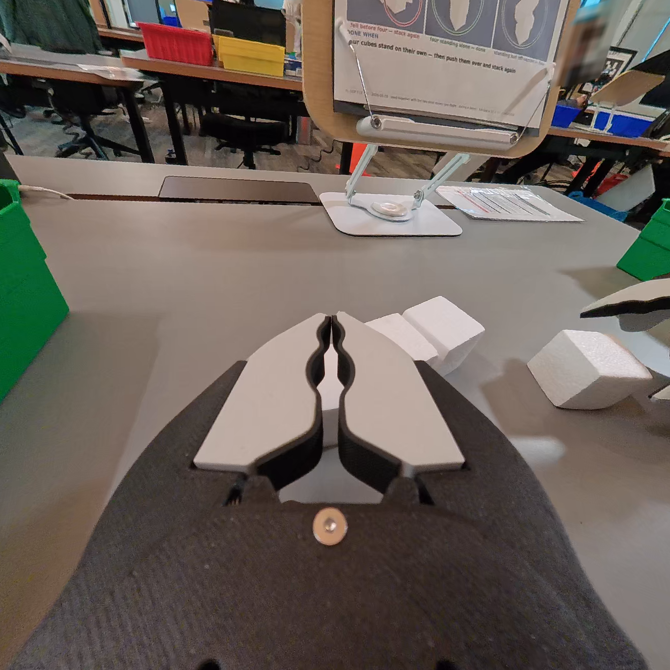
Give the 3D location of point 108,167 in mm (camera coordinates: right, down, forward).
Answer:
(-392, -291, 488)

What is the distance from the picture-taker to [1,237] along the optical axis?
0.573ft

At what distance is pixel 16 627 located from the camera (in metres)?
0.12

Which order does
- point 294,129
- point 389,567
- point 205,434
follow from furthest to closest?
point 294,129 > point 205,434 > point 389,567

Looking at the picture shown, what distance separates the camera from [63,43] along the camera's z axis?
1892 mm

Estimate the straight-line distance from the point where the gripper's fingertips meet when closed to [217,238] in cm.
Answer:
29.3

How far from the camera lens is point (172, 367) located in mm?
220

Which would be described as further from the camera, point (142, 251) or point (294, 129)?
point (294, 129)

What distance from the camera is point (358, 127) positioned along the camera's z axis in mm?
321

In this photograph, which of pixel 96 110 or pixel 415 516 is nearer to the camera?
pixel 415 516

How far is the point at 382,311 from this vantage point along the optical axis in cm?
30.4

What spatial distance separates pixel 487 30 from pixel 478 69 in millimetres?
36

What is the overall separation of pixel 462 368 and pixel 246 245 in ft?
0.97

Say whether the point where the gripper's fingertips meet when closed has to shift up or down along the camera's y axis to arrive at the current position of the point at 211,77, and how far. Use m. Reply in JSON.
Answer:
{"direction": "up", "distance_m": 1.114}

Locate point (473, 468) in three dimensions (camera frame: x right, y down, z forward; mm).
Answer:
(31, 30, 63)

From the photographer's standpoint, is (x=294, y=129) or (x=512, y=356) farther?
(x=294, y=129)

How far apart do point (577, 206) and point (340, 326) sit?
0.88 meters

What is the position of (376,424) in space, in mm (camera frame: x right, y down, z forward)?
(11, 23, 73)

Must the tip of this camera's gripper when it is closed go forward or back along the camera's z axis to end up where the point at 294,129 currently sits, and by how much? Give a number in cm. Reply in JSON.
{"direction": "forward", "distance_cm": 178.5}

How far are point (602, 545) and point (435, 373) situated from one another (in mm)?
191

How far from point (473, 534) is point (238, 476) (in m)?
0.05

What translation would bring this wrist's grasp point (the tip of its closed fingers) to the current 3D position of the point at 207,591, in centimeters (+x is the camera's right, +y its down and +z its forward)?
(-1.8, 4.8, -10.2)

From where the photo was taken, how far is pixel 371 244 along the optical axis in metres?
0.41

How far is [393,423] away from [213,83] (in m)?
1.92

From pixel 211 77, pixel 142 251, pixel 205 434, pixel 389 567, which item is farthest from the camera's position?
pixel 211 77

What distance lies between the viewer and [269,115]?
65.55 inches

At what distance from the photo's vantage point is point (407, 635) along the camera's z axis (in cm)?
3.9
